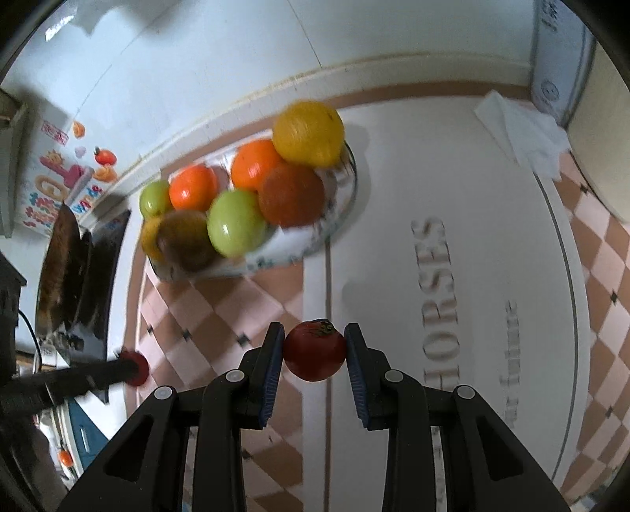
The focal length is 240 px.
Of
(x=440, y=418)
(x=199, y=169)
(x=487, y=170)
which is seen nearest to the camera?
(x=440, y=418)

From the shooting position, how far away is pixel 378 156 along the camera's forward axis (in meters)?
0.220

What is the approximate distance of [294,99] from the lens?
0.900 ft

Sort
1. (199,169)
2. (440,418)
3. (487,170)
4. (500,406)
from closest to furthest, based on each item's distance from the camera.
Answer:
(440,418) → (500,406) → (487,170) → (199,169)

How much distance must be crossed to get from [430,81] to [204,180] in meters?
0.318

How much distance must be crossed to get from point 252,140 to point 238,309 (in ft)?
0.762

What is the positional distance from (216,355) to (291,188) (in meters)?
0.174

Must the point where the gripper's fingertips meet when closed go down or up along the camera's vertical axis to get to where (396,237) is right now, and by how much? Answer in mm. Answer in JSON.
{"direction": "up", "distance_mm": 62}

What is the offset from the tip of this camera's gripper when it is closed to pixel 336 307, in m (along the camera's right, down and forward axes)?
(0.017, -0.005, 0.064)

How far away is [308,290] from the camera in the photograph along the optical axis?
0.206m

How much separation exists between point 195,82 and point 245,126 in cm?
11.1

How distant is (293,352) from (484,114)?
1.001 feet

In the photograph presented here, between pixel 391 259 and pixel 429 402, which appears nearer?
pixel 429 402

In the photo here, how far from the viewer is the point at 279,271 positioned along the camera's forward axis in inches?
8.71

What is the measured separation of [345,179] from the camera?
20.0cm

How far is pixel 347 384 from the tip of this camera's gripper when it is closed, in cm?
7.3

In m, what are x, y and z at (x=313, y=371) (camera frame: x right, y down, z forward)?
(0.000, 0.046, 0.103)

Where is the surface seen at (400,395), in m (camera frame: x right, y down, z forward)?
(0.027, 0.040, 0.065)

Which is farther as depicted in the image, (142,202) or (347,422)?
(142,202)

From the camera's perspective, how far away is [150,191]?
24.5 cm

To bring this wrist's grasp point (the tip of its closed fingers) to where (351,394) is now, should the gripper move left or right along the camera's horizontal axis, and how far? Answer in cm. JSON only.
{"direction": "right", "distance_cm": 2.8}

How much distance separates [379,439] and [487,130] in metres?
0.317

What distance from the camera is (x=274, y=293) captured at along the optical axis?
0.217m

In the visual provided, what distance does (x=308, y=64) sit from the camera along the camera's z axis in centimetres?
23.1

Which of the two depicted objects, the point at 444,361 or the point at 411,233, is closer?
the point at 444,361

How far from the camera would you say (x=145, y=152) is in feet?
1.133

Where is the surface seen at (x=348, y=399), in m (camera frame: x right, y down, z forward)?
(0.027, 0.101, 0.168)
